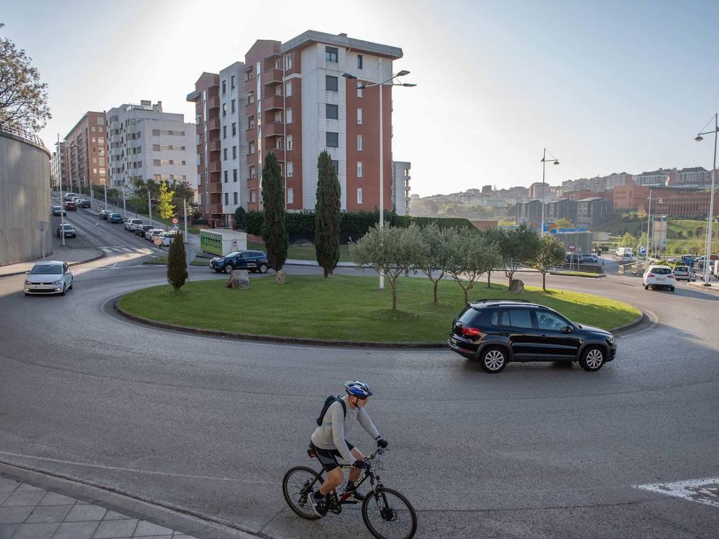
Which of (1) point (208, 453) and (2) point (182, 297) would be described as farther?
(2) point (182, 297)

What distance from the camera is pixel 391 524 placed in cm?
626

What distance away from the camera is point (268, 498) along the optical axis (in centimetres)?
727

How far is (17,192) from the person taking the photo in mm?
40692

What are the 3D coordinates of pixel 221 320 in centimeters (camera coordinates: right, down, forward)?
(-477, 178, 1938)

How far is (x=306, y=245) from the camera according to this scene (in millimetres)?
59435

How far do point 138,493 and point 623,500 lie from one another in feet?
21.0

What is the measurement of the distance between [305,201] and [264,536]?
55.6 m

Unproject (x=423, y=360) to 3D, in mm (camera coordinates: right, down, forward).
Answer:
(1729, 2470, 14841)

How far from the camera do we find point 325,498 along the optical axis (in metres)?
6.63

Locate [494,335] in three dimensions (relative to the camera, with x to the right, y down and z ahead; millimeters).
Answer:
(3367, 1645, 13573)

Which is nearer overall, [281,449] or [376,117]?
[281,449]

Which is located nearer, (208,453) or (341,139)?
(208,453)

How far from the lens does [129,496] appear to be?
7.33 metres

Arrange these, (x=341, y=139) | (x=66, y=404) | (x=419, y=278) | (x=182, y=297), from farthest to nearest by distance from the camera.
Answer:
(x=341, y=139), (x=419, y=278), (x=182, y=297), (x=66, y=404)

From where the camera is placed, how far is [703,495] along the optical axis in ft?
23.8

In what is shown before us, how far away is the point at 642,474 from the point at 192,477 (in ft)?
21.1

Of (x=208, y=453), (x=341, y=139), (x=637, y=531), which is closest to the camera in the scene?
(x=637, y=531)

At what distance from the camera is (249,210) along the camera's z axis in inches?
2634

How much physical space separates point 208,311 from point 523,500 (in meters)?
16.1

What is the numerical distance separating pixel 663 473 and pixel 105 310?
20.2m

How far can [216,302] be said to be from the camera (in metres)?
23.5

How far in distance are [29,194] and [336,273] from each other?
24.4m
